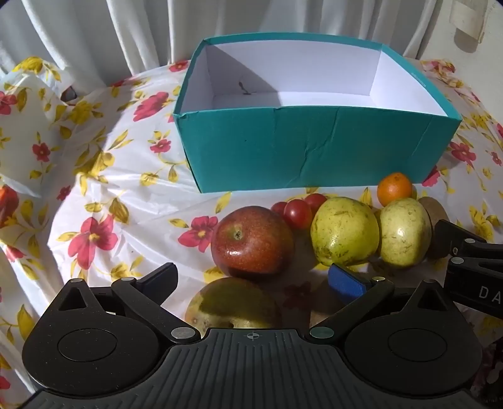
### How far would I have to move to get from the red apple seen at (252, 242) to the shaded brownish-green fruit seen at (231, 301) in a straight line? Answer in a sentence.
Measured point to point, the red apple seen at (252, 242) and the shaded brownish-green fruit seen at (231, 301) are 4.4 centimetres apart.

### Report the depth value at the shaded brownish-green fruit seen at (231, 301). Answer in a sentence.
The depth at the shaded brownish-green fruit seen at (231, 301) is 14.1 centimetres.

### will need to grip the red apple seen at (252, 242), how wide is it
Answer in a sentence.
For the red apple seen at (252, 242), the width is 6.4 centimetres.

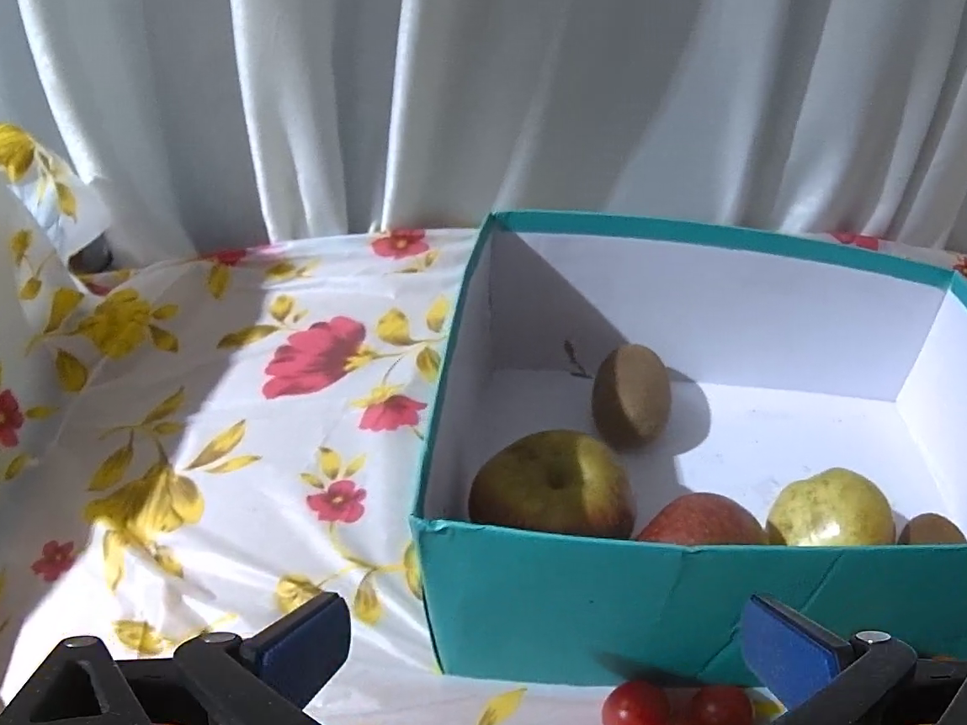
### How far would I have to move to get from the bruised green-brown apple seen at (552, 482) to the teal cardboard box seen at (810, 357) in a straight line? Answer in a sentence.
Measured point to point, the bruised green-brown apple seen at (552, 482) and the teal cardboard box seen at (810, 357) are 21.2 centimetres apart.

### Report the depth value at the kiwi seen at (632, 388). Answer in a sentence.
The depth at the kiwi seen at (632, 388) is 33.0 centimetres.

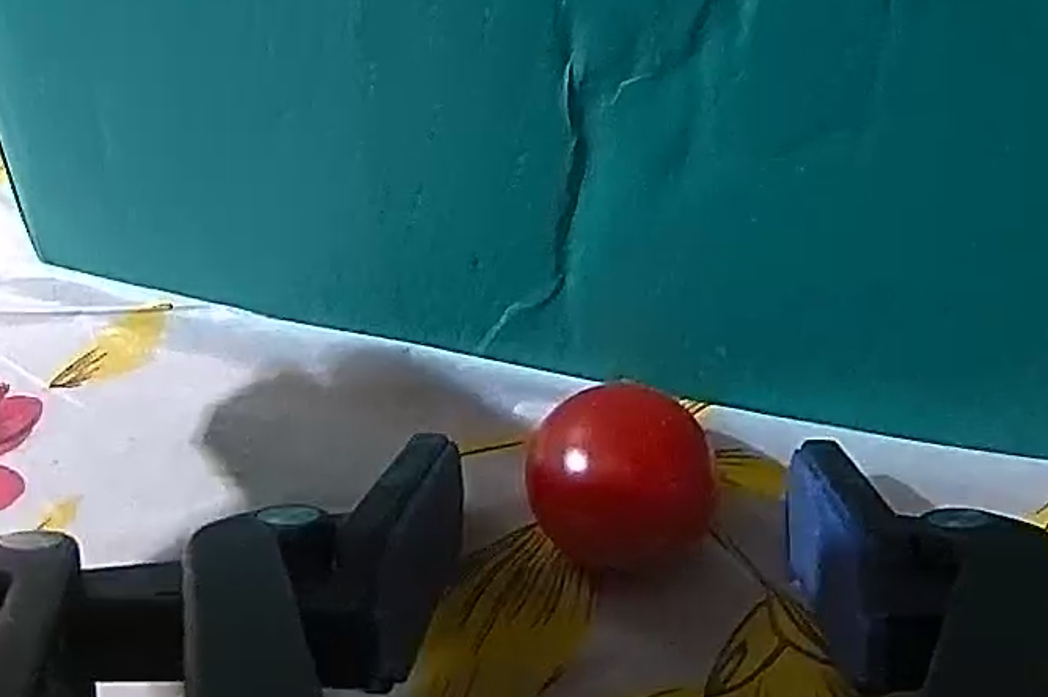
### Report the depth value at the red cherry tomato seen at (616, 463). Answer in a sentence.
The depth at the red cherry tomato seen at (616, 463) is 14.2 centimetres.

